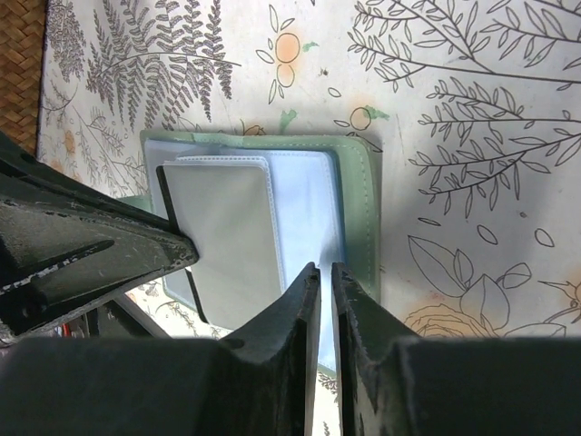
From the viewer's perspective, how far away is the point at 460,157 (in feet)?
0.373

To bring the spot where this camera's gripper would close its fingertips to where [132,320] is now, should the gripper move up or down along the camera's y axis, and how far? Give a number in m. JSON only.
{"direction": "down", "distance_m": 0.062}

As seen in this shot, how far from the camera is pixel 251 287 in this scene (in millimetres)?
182

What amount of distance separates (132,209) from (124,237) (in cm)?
1.6

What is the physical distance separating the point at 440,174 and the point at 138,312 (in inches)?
10.59

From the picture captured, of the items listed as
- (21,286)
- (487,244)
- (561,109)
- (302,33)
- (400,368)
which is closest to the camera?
(400,368)

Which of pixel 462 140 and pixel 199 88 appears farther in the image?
pixel 199 88

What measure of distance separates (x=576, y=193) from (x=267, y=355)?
0.289ft

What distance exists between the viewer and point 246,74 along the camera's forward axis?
170 millimetres

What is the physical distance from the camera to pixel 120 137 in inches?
10.42

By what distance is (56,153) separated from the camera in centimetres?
35.4

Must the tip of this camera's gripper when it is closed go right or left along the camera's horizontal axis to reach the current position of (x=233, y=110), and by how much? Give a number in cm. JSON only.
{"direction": "left", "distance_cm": 3.9}

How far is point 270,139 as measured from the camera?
0.160 metres

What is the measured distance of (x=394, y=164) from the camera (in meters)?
0.130

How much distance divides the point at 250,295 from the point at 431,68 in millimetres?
123

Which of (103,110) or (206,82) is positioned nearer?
(206,82)

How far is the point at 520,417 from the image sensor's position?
0.028 metres

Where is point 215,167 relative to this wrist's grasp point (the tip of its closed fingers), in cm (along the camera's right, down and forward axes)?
(-4.5, -4.1, 2.2)

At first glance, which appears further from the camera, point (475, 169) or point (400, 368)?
point (475, 169)

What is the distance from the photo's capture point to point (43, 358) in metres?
0.035

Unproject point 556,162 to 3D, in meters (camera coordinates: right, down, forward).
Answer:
(0.070, -0.015, 0.096)

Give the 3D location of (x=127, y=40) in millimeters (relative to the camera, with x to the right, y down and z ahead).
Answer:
(-92, -101, 232)

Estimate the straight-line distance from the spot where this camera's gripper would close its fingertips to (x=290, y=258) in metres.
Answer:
0.020

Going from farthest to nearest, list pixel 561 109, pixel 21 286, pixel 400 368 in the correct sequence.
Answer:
pixel 21 286 → pixel 561 109 → pixel 400 368

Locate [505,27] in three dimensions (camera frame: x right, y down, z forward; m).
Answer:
(0.057, -0.050, 0.098)

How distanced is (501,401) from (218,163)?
152 mm

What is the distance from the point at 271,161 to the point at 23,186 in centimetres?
10.0
